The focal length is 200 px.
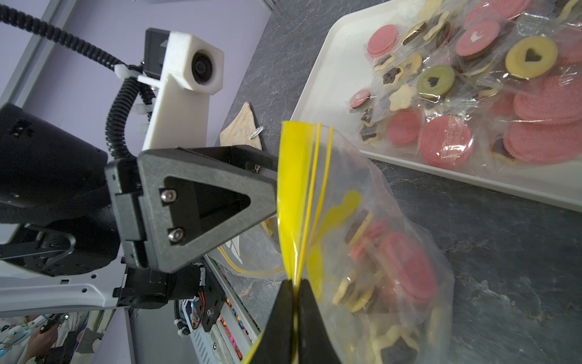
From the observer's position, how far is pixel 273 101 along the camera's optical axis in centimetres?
48.7

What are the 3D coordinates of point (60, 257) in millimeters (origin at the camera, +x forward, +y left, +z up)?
(142, 162, -53)

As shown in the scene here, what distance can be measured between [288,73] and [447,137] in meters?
0.377

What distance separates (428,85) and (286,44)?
1.405 feet

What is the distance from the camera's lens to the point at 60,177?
123 millimetres

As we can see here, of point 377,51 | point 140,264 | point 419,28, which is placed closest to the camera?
point 140,264

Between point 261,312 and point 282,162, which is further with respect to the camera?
point 261,312

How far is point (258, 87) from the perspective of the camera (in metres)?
0.562

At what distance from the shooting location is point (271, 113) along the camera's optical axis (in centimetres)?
47.7

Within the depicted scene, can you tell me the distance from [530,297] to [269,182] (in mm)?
218

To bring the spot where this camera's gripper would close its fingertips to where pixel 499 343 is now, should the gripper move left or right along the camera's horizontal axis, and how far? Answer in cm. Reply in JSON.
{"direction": "right", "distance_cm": 16.1}

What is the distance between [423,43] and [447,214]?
0.630 feet

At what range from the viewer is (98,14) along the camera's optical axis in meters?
0.462

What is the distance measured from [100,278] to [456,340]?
1.427 feet

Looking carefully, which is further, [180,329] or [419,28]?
[180,329]

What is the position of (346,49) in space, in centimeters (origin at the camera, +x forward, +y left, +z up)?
(36.4, -9.7, 21.2)

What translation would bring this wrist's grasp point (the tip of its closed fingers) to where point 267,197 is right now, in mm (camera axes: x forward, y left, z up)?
(4, 13, 41)

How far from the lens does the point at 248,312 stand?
0.351m

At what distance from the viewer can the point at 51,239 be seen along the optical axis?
0.130 meters

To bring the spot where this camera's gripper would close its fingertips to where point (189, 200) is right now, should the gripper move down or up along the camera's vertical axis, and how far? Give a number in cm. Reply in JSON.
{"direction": "up", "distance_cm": 3.9}

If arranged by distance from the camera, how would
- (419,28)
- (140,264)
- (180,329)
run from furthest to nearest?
1. (180,329)
2. (419,28)
3. (140,264)

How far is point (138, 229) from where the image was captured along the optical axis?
0.107 meters

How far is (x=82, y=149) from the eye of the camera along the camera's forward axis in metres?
0.141

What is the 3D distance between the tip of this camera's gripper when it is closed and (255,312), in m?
0.284

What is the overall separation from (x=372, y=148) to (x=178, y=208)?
24.0cm

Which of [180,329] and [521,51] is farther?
[180,329]

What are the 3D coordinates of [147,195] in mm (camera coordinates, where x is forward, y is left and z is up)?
(101, 72, -9)
